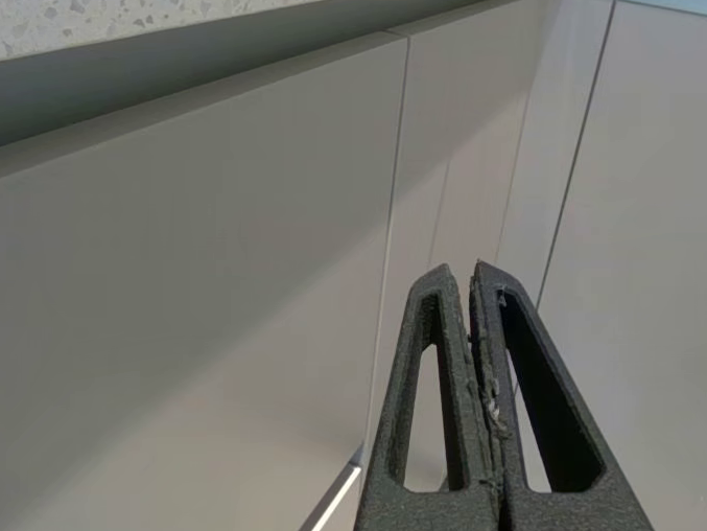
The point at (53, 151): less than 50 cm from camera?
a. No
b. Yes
b
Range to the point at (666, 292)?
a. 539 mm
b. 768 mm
b
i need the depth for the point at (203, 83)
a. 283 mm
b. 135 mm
a
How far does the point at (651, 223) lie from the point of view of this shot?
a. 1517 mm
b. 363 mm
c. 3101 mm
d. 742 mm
d
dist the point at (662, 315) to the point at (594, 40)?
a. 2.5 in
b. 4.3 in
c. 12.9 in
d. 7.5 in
c
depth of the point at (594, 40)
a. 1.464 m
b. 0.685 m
b
